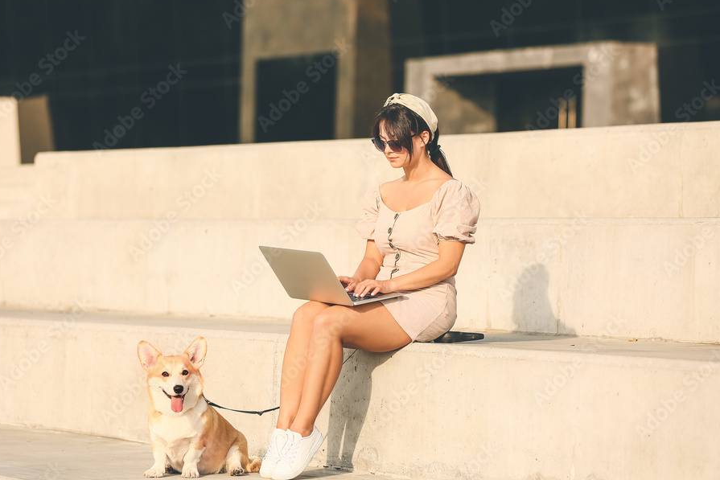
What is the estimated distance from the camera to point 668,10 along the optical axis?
2725 centimetres

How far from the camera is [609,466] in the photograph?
346 inches

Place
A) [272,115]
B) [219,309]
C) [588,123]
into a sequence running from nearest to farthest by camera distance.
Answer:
[219,309], [588,123], [272,115]

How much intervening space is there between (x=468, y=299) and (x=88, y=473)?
3.67 metres

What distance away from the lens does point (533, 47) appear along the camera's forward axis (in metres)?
29.4

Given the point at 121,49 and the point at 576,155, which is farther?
the point at 121,49

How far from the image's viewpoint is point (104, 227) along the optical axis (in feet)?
52.0

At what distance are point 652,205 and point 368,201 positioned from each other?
3363mm

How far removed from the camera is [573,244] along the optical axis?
12.0 meters

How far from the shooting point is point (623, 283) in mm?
11608

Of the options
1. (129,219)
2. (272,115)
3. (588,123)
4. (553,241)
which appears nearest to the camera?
(553,241)

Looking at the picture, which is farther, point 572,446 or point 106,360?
point 106,360

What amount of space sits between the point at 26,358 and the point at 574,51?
16.4 m

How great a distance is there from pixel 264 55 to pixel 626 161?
67.7ft

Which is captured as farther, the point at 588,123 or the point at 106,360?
the point at 588,123

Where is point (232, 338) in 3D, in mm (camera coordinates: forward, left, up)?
(11596, 782, -605)

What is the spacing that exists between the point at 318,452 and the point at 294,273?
1.39 meters

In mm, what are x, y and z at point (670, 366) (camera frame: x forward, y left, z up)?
(8567, -1402, -570)

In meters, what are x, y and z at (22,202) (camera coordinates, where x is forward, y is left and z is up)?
(20.53, 3.66, 0.41)

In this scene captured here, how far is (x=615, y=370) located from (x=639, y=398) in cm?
21

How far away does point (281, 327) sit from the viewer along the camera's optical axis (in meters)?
12.6

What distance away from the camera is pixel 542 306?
40.0 ft

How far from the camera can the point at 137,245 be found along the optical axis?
50.8 ft
